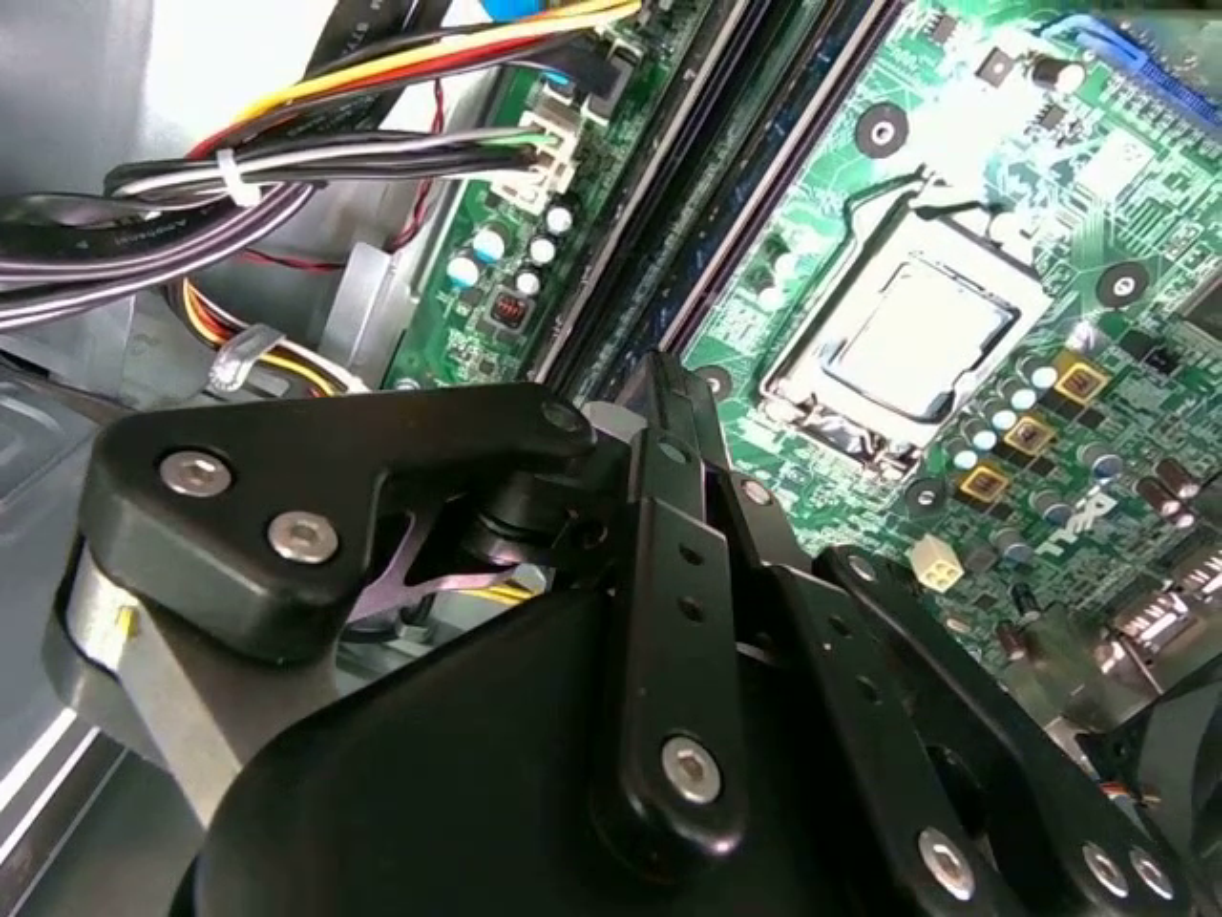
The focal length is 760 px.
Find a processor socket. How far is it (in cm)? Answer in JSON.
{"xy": [923, 304], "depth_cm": 19.0}
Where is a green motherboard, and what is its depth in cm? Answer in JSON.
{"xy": [961, 342], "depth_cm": 19.4}
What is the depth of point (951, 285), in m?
0.19
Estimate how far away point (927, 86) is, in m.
0.17
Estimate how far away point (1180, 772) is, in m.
0.19
